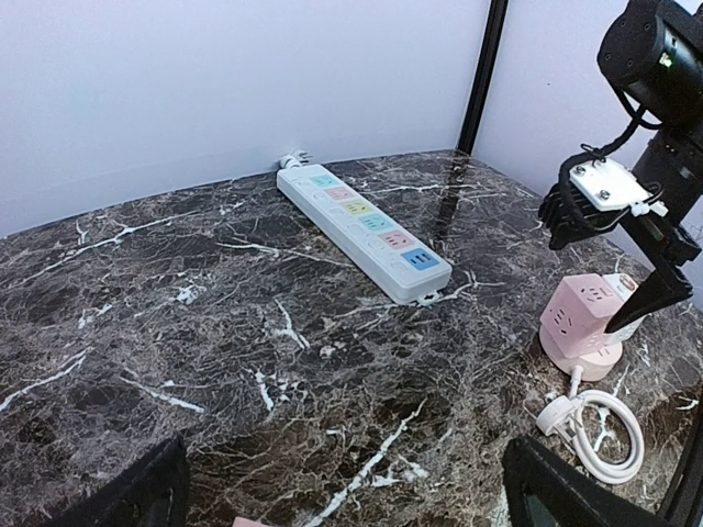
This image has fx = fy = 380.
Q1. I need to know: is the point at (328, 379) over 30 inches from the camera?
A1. no

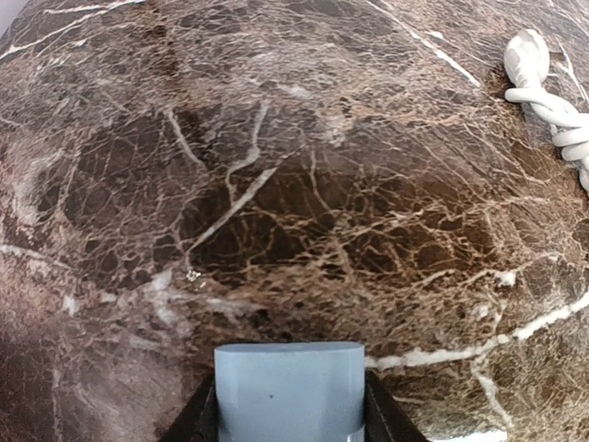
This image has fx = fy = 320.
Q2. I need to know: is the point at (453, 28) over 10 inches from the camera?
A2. no

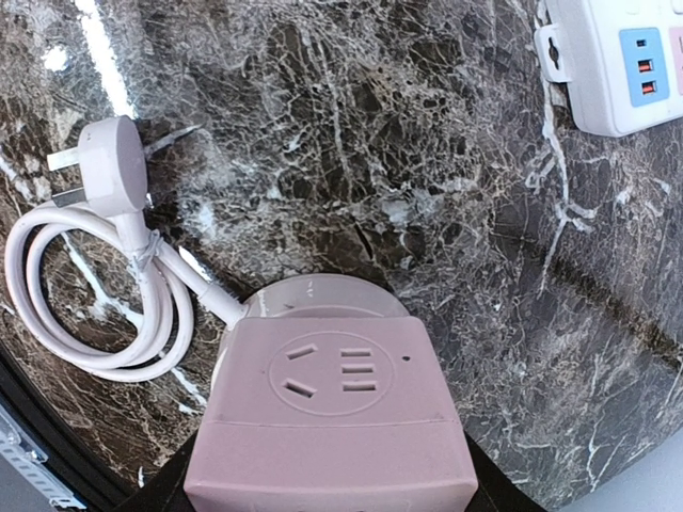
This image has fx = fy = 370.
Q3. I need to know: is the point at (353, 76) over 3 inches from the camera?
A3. yes

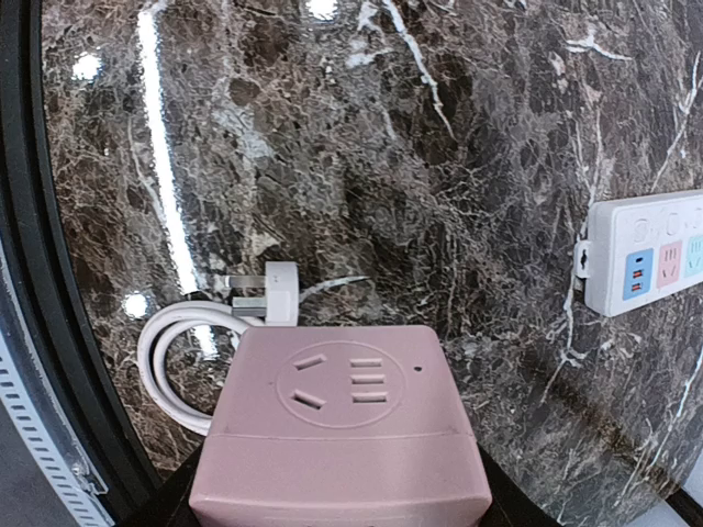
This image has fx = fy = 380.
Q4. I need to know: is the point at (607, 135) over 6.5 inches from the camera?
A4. yes

